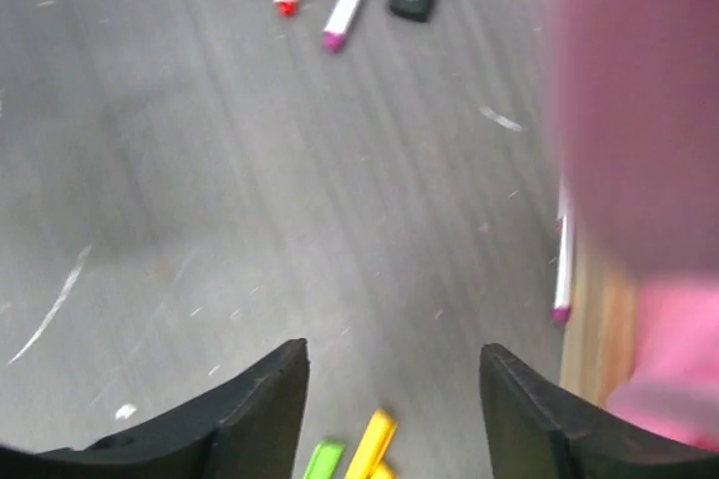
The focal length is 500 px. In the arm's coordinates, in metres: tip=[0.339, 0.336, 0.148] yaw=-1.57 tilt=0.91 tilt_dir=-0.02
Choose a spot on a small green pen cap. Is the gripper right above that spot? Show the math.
Small green pen cap: at (325, 458)
Where the gripper would land: (392, 334)
Error right in the picture ~ -0.037 m
Error up in the picture ~ -0.067 m
Picture right, in the arm's axes = (cos(yaw), sin(yaw)) = (cos(-1.57), sin(-1.57)) = (0.001, -1.000)
Picture up, in the arm's axes = (-sin(yaw), cos(yaw)) = (1.000, 0.001)
Move = error right * picture right + error up * picture up = -0.037 * (0.001, -1.000) + (-0.067) * (1.000, 0.001) = (-0.067, 0.037) m
Target = tip + move = (0.339, 0.336) + (-0.067, 0.037) = (0.272, 0.373) m
Length of the move = sqrt((-0.067)**2 + 0.037**2) = 0.077 m
Lined up (within 0.02 m)? 0.077 >= 0.02, so no
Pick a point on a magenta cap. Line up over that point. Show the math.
Magenta cap: at (332, 40)
Where the gripper would land: (392, 334)
Error right in the picture ~ -0.033 m
Error up in the picture ~ 0.161 m
Picture right, in the arm's axes = (cos(yaw), sin(yaw)) = (cos(-1.57), sin(-1.57)) = (0.001, -1.000)
Picture up, in the arm's axes = (-sin(yaw), cos(yaw)) = (1.000, 0.001)
Move = error right * picture right + error up * picture up = -0.033 * (0.001, -1.000) + 0.161 * (1.000, 0.001) = (0.161, 0.033) m
Target = tip + move = (0.339, 0.336) + (0.161, 0.033) = (0.500, 0.369) m
Length of the move = sqrt(0.161**2 + 0.033**2) = 0.164 m
Lined up already (within 0.02 m)? 0.164 >= 0.02, so no
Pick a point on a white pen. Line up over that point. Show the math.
White pen: at (560, 313)
Where the gripper would land: (392, 334)
Error right in the picture ~ 0.091 m
Error up in the picture ~ 0.012 m
Picture right, in the arm's axes = (cos(yaw), sin(yaw)) = (cos(-1.57), sin(-1.57)) = (0.001, -1.000)
Picture up, in the arm's axes = (-sin(yaw), cos(yaw)) = (1.000, 0.001)
Move = error right * picture right + error up * picture up = 0.091 * (0.001, -1.000) + 0.012 * (1.000, 0.001) = (0.012, -0.091) m
Target = tip + move = (0.339, 0.336) + (0.012, -0.091) = (0.351, 0.245) m
Length of the move = sqrt(0.012**2 + (-0.091)**2) = 0.092 m
Lined up already (within 0.02 m)? 0.092 >= 0.02, so no
